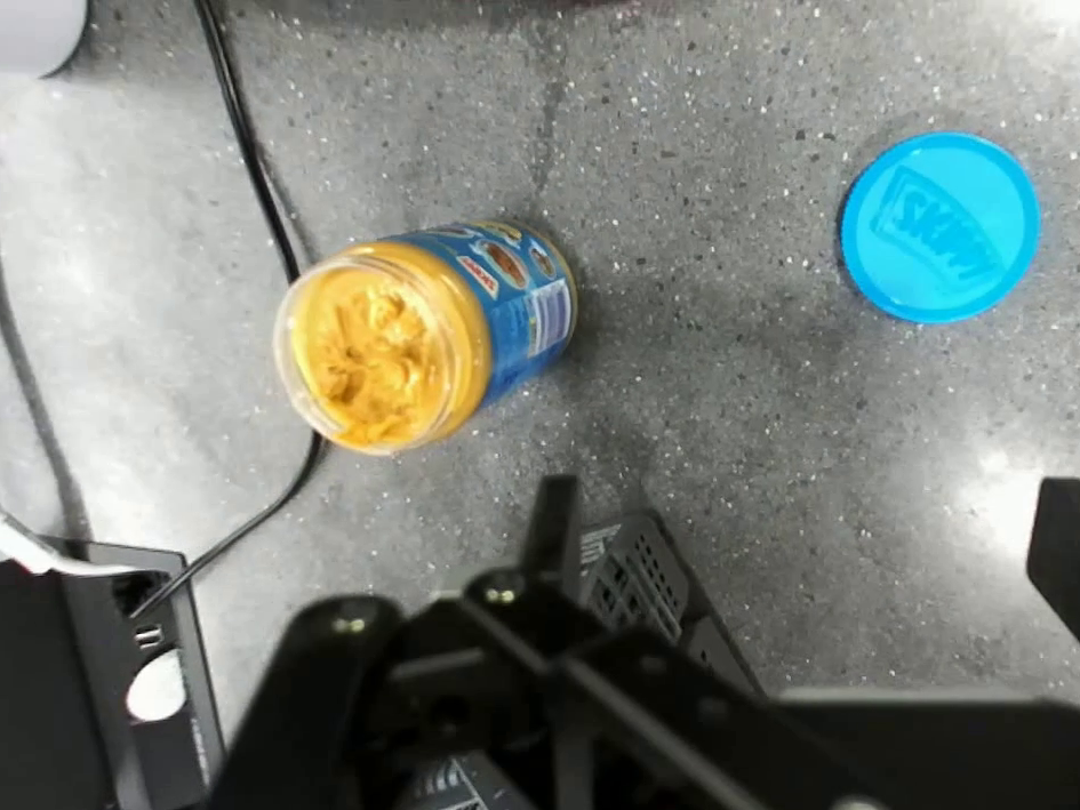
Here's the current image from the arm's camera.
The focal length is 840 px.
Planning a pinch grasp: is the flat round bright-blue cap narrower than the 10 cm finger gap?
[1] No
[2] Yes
2
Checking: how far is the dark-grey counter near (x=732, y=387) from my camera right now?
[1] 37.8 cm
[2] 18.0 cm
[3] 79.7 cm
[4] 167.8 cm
1
